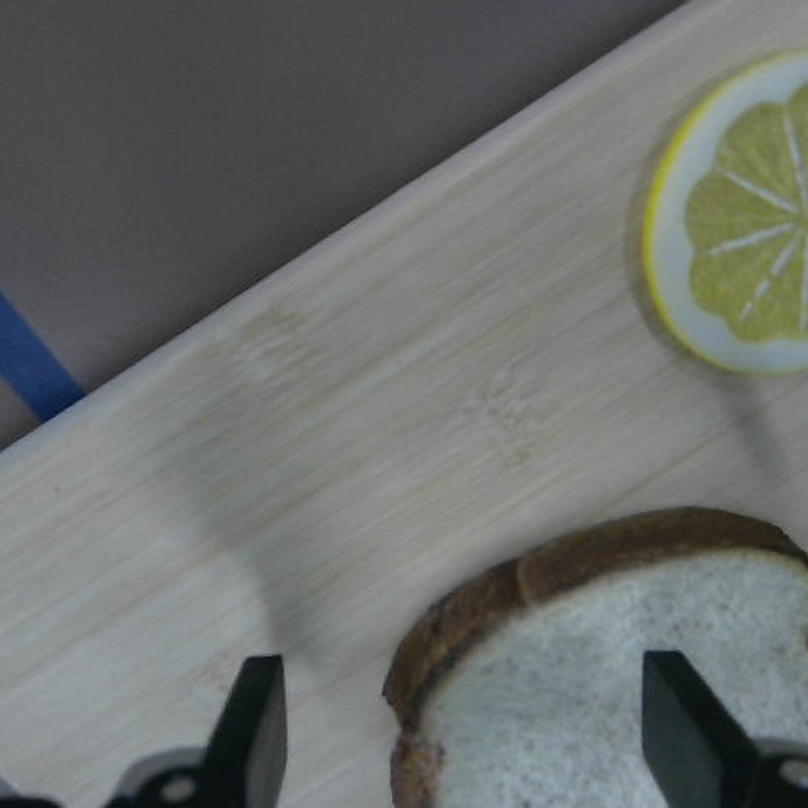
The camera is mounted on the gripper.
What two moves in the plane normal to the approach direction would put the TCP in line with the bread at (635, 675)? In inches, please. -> Right: 1.4 inches; up: 0.1 inches.
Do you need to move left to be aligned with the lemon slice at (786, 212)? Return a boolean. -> False
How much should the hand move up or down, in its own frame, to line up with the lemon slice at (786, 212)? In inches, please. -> Up: 3.7 inches.
